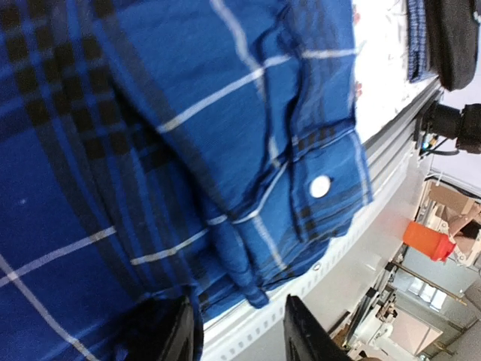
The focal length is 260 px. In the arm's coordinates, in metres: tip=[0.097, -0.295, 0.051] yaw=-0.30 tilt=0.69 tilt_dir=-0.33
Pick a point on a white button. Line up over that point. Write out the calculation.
White button: pixel (321, 186)
Spot straight below the gripper: (194, 261)
Offset right in the image: about 0.075 m
Offset up in the image: about 0.020 m
Image right, in the arm's axes = (cos(yaw), sin(yaw)) = (cos(-0.30), sin(-0.30)) = (0.955, -0.296)
Image up, in the arm's axes = (-sin(yaw), cos(yaw)) = (0.296, 0.955)
Move = offset right * image right + offset up * image up = 0.075 * (0.955, -0.296) + 0.020 * (0.296, 0.955) = (0.078, -0.003) m
New position = tip + move = (0.097, -0.295) + (0.078, -0.003) = (0.175, -0.298) m
Length of the move = sqrt(0.078^2 + (-0.003)^2) = 0.078 m
Lined up before moving (within 0.02 m)? 0.078 >= 0.02, so no
